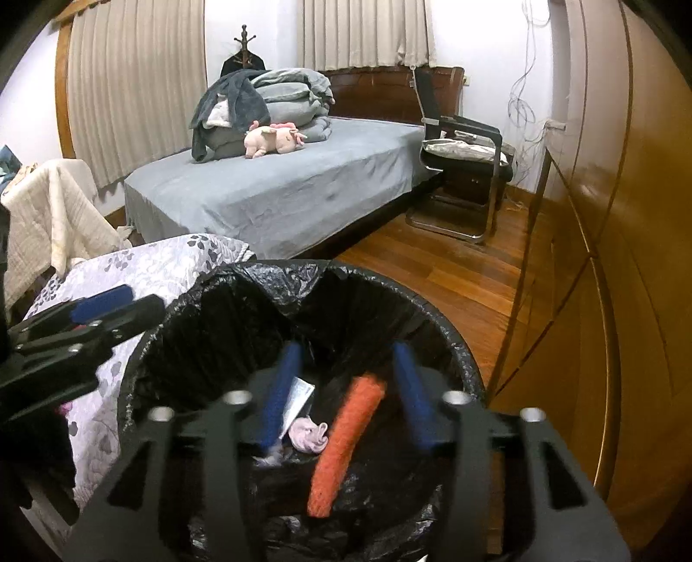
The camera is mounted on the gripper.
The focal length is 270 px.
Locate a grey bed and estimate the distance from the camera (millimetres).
column 281, row 190, 838 millimetres
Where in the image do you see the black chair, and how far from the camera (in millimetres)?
column 463, row 164, 1115 millimetres
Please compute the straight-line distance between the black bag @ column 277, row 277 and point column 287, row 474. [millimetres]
235 millimetres
